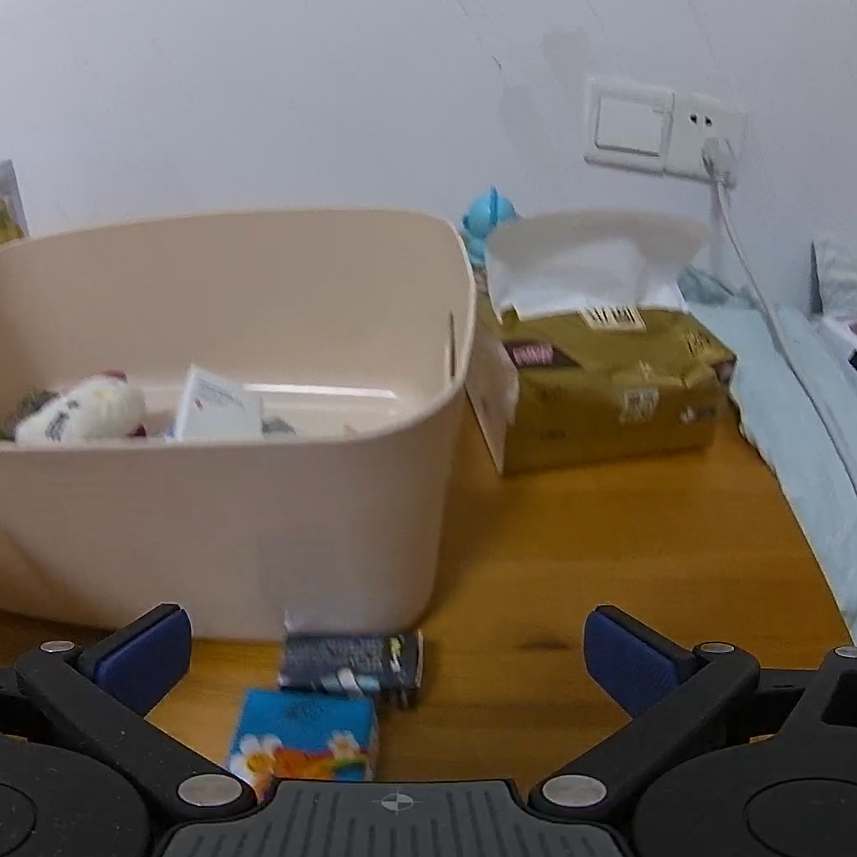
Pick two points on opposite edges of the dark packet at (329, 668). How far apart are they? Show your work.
Physical span: about 5.1 cm
Endpoints: (279, 668), (422, 668)
Span in the image = 422 - 279 = 143 px
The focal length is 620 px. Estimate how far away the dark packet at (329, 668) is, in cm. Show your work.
Depth = focal length * physical span / span in the image = 620 * 5.1 / 143 = 22.1 cm
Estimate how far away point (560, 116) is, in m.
0.506
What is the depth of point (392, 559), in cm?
19.7
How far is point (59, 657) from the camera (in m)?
0.082
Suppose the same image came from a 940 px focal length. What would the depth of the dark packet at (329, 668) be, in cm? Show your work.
Depth = focal length * physical span / span in the image = 940 * 5.1 / 143 = 33.5 cm
